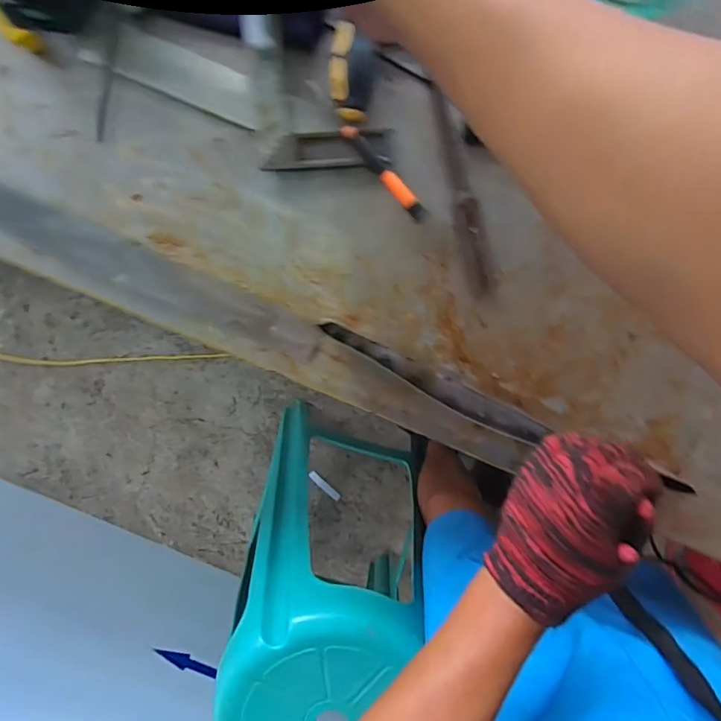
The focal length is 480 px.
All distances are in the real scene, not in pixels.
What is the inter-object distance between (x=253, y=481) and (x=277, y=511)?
0.474m

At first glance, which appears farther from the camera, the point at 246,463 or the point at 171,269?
the point at 246,463

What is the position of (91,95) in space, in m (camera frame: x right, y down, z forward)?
(-0.227, -0.224, 0.407)

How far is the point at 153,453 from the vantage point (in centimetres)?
126.6

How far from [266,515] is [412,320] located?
0.506m

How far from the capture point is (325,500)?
1.314 metres

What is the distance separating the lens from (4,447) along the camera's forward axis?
125.1 centimetres

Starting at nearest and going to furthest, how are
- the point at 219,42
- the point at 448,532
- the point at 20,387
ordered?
the point at 219,42 < the point at 448,532 < the point at 20,387

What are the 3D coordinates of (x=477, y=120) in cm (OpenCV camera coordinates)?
(5.6, -11.5, 23.0)

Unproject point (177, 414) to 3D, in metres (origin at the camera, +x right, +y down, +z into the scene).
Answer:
(-0.467, 0.138, 1.231)

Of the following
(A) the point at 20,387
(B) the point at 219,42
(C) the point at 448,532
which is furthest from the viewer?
(A) the point at 20,387

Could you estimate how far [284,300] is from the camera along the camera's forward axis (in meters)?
0.438

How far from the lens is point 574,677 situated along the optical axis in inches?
17.96

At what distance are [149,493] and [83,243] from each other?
1026 mm

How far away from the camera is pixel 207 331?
43.6 centimetres

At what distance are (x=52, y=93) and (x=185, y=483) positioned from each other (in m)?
1.057

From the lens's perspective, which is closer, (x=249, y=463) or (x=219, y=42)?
(x=219, y=42)

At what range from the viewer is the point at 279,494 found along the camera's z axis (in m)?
0.840

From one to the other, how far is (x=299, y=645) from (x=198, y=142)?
21.58 inches

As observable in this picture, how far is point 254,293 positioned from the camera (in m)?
0.435

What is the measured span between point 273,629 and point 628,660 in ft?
1.248

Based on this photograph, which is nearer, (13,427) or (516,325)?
(516,325)

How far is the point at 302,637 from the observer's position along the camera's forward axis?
0.569 meters
